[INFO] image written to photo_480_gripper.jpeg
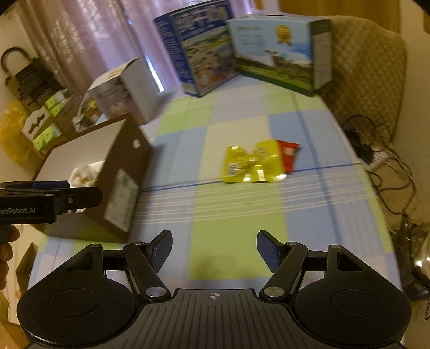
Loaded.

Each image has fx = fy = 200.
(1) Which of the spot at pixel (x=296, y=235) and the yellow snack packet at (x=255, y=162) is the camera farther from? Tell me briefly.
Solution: The yellow snack packet at (x=255, y=162) is further.
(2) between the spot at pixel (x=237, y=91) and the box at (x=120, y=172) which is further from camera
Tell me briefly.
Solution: The more distant is the spot at pixel (x=237, y=91).
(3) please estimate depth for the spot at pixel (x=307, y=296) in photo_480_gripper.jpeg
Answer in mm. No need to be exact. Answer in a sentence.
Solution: The camera is 52 mm from the spot at pixel (x=307, y=296) in photo_480_gripper.jpeg.
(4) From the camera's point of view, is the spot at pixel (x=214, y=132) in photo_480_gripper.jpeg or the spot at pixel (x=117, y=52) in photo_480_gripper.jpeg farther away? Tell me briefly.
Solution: That's the spot at pixel (x=117, y=52) in photo_480_gripper.jpeg.
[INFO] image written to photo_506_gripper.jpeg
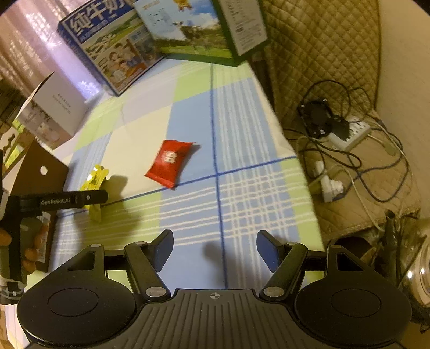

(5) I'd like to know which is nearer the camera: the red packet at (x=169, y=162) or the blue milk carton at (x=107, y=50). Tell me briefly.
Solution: The red packet is closest.
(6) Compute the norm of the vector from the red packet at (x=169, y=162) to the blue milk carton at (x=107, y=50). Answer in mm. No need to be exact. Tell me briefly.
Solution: Somewhere around 387 mm.
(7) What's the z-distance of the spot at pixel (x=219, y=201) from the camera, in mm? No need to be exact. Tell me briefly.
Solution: It's 215 mm away.
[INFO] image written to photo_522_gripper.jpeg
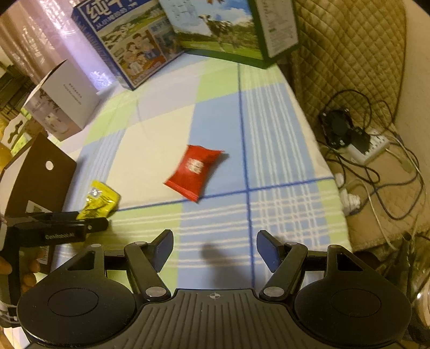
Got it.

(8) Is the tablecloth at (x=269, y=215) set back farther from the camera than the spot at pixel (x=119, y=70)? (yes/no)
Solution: No.
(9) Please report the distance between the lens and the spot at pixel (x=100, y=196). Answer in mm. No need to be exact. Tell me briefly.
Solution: Roughly 264 mm.
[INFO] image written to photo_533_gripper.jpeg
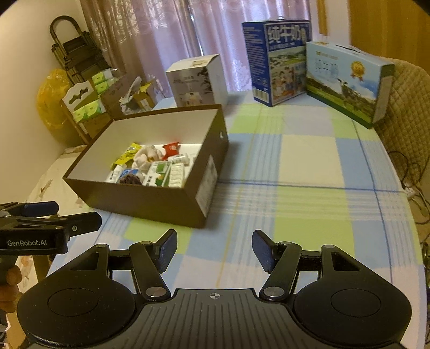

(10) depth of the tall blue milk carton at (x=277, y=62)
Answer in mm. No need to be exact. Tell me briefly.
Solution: Roughly 492 mm from the viewpoint.
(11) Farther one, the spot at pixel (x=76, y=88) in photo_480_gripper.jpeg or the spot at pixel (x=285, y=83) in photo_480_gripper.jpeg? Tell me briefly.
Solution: The spot at pixel (x=76, y=88) in photo_480_gripper.jpeg lies farther out.
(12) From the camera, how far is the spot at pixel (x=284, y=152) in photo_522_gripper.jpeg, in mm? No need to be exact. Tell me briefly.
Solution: Around 214 mm.
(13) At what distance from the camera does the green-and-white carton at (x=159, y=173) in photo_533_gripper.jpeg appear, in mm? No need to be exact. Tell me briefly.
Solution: It's about 443 mm away.
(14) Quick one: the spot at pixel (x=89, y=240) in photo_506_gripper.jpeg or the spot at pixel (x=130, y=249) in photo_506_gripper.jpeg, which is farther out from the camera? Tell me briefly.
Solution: It would be the spot at pixel (x=89, y=240) in photo_506_gripper.jpeg.
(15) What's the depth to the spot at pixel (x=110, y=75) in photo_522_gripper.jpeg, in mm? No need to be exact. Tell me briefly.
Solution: 1285 mm, roughly.
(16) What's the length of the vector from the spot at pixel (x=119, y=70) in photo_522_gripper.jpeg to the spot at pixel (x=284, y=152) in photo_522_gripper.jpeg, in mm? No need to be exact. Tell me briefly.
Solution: I'd say 417 mm.
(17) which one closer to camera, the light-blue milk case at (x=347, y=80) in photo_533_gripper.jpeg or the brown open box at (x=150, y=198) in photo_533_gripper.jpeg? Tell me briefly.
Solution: It's the brown open box.
